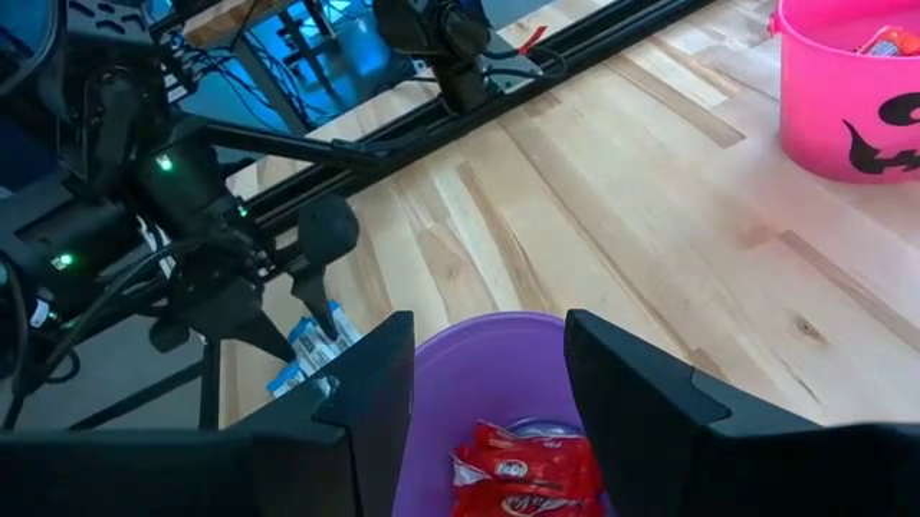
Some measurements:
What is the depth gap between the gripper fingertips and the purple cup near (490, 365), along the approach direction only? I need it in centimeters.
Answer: 13.3 centimeters
